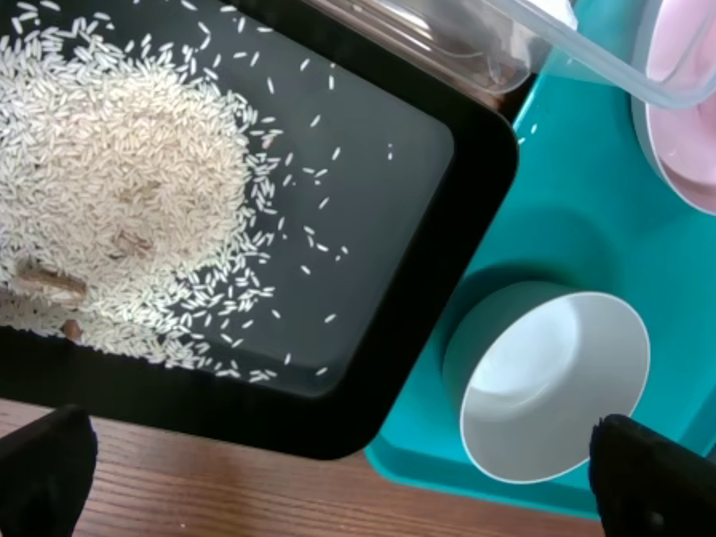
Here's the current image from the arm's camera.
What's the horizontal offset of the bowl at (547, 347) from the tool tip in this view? Right 12.7 centimeters
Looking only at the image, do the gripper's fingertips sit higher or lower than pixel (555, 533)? Higher
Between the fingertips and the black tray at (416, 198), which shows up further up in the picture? The black tray at (416, 198)
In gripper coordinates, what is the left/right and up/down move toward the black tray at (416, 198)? Right 3.7 centimeters and down 2.3 centimeters
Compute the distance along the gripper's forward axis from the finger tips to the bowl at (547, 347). 19.6 centimeters
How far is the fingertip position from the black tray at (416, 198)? 19.0 centimeters
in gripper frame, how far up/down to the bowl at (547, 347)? Down 12.6 centimeters
